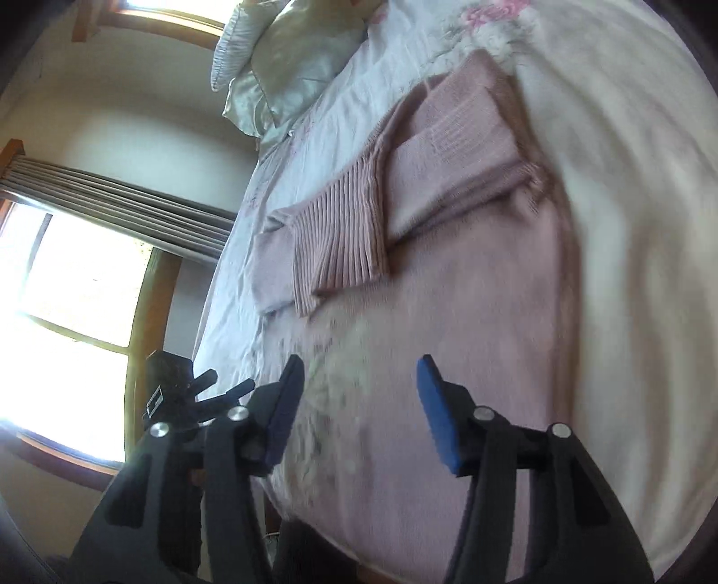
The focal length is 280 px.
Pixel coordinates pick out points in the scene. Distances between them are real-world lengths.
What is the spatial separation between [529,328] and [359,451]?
0.600ft

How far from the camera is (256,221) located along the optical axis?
2.295ft

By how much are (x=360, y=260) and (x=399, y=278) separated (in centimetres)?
4.5

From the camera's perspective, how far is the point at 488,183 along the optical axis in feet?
0.56

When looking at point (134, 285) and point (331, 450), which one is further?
point (134, 285)

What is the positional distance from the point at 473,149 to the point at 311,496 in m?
0.40

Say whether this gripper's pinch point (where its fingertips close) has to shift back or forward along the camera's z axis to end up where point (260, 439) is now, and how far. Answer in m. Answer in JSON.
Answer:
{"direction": "back", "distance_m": 0.060}

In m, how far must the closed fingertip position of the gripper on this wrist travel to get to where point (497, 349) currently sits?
0.09

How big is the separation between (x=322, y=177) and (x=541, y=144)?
0.36 metres

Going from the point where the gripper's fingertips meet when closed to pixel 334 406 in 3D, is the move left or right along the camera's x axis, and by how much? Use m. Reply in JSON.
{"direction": "left", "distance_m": 0.027}

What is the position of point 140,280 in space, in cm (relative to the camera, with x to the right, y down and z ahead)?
(-127.2, -7.9, 122.6)

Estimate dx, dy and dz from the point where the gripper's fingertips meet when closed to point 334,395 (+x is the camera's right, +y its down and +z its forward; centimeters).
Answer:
(-2.6, 6.8, 14.2)

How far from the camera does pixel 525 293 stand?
0.14 metres

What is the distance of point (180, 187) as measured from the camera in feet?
4.56

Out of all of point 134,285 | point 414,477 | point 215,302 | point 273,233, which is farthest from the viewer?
point 134,285

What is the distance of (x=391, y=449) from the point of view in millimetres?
198

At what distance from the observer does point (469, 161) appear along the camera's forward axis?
177mm

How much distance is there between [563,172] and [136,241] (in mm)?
1808

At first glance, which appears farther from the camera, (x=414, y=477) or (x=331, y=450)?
(x=331, y=450)

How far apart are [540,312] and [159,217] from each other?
5.451 ft

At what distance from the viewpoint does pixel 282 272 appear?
41.2cm

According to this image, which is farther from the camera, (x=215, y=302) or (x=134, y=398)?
(x=134, y=398)

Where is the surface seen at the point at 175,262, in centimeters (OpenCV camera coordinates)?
(-105.3, -18.2, 132.0)

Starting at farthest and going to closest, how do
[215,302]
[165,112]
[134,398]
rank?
[165,112], [134,398], [215,302]

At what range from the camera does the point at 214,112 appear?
1623 millimetres

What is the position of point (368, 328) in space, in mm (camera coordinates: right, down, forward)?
(8, 31, 253)

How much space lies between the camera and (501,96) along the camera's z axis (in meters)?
0.16
